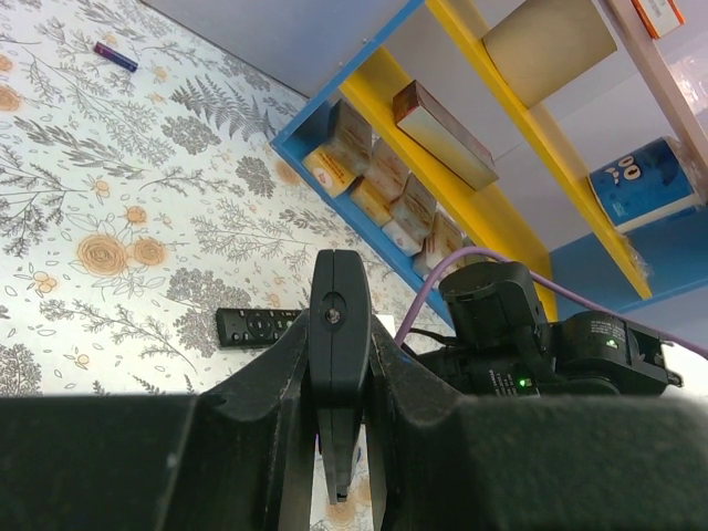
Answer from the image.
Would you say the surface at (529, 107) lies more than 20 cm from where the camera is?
Yes.
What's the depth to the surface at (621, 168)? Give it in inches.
23.1 in.
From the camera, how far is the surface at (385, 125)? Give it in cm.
54.4 cm.
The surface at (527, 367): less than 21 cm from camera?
No.
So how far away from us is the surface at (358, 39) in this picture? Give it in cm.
67.9 cm.
